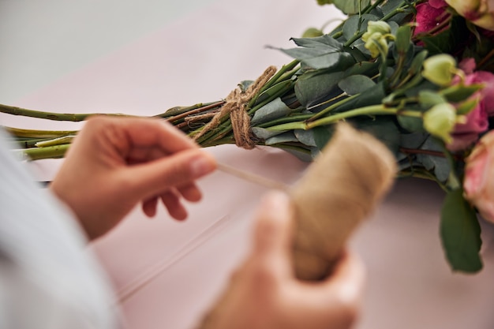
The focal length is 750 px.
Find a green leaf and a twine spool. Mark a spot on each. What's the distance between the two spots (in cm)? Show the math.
Green leaf: pixel (461, 233), depth: about 61.0 cm
Twine spool: pixel (337, 197), depth: about 50.3 cm
Difference in the image plane: about 11.9 cm
Depth difference = 61.0 - 50.3 = 10.7 cm
Straight-line distance = sqrt(difference in the image plane^2 + depth difference^2) = sqrt(11.9^2 + 10.7^2) = 16.0 cm
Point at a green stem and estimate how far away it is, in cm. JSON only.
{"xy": [345, 115], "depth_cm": 66.7}
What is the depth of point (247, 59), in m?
0.973
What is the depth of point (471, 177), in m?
0.598
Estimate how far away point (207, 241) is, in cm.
72.3
